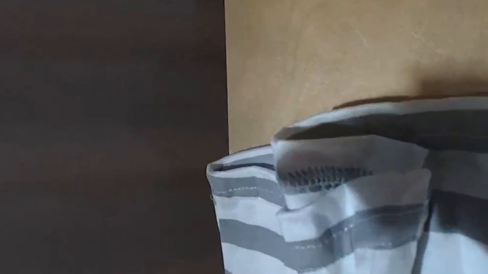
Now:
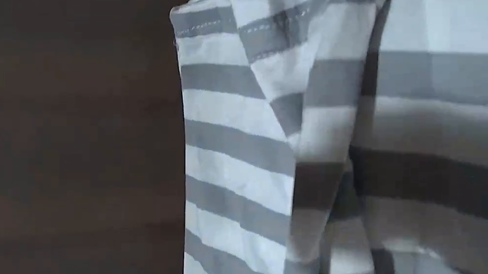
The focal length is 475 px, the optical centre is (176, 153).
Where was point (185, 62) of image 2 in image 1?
[222, 217]
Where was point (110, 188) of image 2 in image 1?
[135, 265]
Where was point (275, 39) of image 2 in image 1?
[321, 256]
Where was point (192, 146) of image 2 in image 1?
out of view
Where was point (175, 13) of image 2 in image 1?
[212, 175]
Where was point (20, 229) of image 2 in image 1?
out of view
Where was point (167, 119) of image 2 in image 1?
[188, 192]
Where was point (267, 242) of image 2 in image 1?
out of view
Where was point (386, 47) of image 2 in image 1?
out of view
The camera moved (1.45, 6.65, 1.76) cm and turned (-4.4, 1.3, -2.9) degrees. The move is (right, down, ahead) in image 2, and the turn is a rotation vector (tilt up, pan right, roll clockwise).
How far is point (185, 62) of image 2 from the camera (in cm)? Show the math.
In image 1: (222, 217)
Lens distortion: small
Without the rotation = (222, 217) rotated by (4.4, -1.3, 2.9) degrees = (208, 182)
Parallax in y = 182 - 62 = 120 px
Pixels from centre = 182 - 153 = 29 px
Depth = (focal length · move down - pixels from centre · move ahead) / parallax = (475 · 6.65 - 29 · 1.76) / 120 = (3158.75 - 51.04) / 120 = 3107.71 / 120 = 25.9 cm
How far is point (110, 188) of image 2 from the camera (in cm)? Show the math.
In image 1: (135, 265)
Lens distortion: small
Without the rotation = (135, 265) rotated by (4.4, -1.3, 2.9) degrees = (120, 225)
Parallax in y = 225 - 188 = 37 px
Pixels from centre = 225 - 153 = 72 px
Depth = (focal length · move down - pixels from centre · move ahead) / parallax = (475 · 6.65 - 72 · 1.76) / 37 = (3158.75 - 126.72) / 37 = 3032.03 / 37 = 81.9 cm
